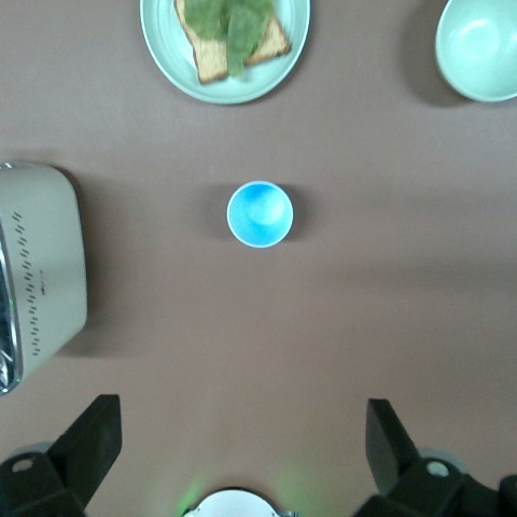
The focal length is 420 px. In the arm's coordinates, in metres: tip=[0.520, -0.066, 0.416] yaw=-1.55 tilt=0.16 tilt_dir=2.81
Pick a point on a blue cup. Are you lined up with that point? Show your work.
Blue cup: pixel (261, 209)
Where the gripper would land: (280, 234)
Error right in the image ≈ -0.025 m
Error up in the image ≈ 0.037 m
Image right, in the arm's axes = (cos(yaw), sin(yaw)) = (cos(-1.55), sin(-1.55)) = (0.021, -1.000)
Image up, in the arm's axes = (-sin(yaw), cos(yaw)) = (1.000, 0.021)
Move = error right · image right + error up · image up = -0.025 · (0.021, -1.000) + 0.037 · (1.000, 0.021) = (0.036, 0.026) m
New position = tip + move = (0.520, -0.066) + (0.036, 0.026) = (0.556, -0.040) m
Distance to move = √(0.036² + 0.026²) = 0.044 m
Lined up (within 0.02 m)? 0.044 ≥ 0.02, so no
